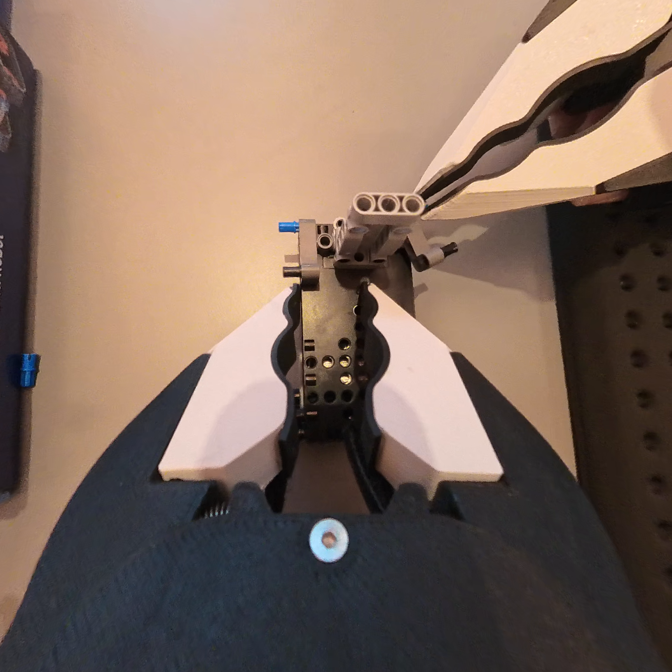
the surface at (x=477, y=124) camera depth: 12.1 cm
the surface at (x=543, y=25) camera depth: 10.6 cm
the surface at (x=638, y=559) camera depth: 16.3 cm
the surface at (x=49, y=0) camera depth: 17.1 cm
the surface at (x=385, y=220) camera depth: 10.2 cm
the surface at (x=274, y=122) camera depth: 18.2 cm
